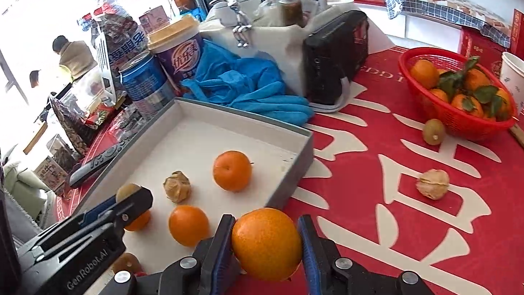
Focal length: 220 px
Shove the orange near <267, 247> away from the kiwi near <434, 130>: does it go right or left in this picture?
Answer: left
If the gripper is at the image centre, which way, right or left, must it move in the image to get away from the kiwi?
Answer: left
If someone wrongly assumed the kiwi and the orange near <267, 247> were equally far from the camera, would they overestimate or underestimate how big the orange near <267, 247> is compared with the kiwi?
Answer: overestimate
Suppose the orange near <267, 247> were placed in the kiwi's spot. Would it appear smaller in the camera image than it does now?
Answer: yes
